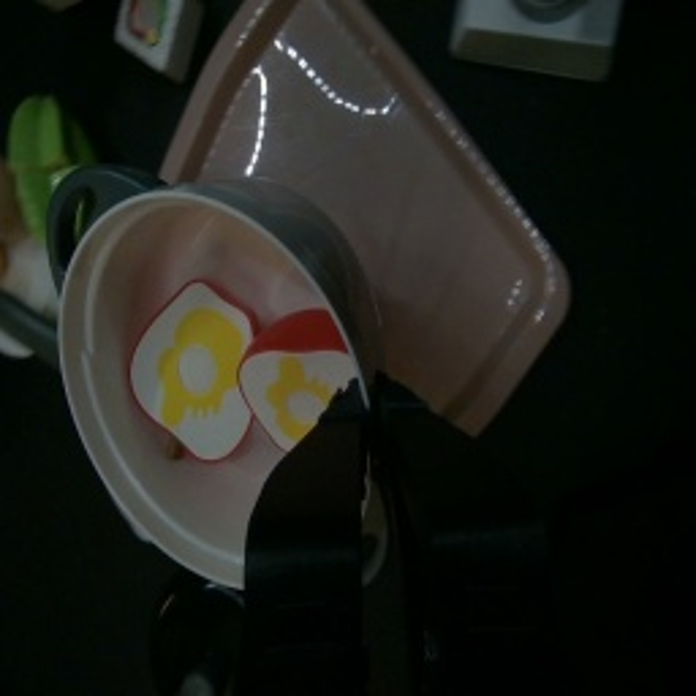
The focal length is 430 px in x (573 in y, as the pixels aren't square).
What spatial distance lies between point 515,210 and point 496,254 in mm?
19

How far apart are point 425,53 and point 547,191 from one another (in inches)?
3.35

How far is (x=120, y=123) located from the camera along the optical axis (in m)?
0.28

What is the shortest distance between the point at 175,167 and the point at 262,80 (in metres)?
0.07

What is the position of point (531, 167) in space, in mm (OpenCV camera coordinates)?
(95, -71, 220)

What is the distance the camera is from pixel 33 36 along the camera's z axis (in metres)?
0.29

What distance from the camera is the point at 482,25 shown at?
0.20 m

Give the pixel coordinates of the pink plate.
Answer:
(379, 191)

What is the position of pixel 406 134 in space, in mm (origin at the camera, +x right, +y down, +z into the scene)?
(32, -88, 234)

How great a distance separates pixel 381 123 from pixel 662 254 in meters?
0.15

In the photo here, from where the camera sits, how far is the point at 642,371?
0.711 feet

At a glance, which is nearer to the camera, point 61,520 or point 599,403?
point 599,403

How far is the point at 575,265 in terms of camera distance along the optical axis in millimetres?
220

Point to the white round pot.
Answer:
(126, 468)

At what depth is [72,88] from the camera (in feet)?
0.95

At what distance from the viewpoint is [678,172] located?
0.20m

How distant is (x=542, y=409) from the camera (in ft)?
0.76

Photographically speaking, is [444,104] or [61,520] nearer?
[444,104]
